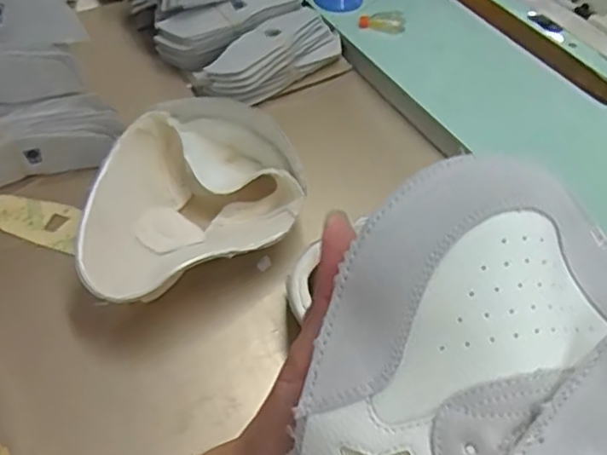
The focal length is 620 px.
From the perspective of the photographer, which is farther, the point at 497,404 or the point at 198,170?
the point at 198,170

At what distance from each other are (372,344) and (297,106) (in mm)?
616

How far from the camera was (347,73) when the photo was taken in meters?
0.816

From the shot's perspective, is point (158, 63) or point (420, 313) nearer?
point (420, 313)

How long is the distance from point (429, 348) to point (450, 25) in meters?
0.741

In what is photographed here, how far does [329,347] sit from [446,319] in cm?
4.1

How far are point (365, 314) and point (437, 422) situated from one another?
4.1cm

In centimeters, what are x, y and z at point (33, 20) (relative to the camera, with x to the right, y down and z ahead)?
(-28.7, -22.0, 65.6)

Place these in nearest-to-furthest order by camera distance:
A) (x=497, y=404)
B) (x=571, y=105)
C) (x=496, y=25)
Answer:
(x=497, y=404)
(x=571, y=105)
(x=496, y=25)

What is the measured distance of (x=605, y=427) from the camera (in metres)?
0.187

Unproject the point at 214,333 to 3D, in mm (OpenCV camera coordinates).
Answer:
(-80, 96, 556)

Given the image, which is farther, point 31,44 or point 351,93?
point 351,93

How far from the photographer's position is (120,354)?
553 mm

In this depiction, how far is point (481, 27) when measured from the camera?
0.833m

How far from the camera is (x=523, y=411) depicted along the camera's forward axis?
194 mm

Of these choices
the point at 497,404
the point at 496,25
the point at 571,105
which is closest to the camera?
the point at 497,404

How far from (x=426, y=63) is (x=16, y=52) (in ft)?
1.657

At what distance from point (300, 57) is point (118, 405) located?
1.534ft

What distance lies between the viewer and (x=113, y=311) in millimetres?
571

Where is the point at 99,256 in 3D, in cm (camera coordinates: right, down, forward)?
(-18.5, 2.6, 55.9)

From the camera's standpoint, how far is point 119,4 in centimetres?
87.8

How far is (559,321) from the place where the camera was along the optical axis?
208 mm

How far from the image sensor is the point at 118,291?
0.520 meters
